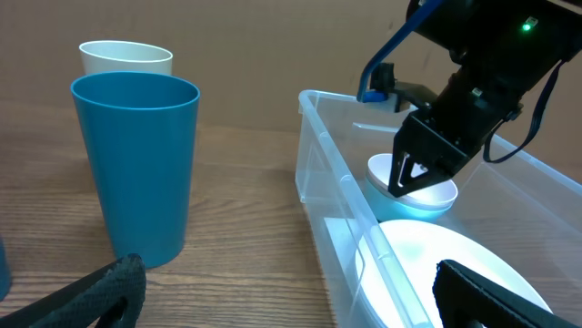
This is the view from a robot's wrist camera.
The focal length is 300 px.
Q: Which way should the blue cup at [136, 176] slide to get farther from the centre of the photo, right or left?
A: left
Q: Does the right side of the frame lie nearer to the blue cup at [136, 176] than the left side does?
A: no
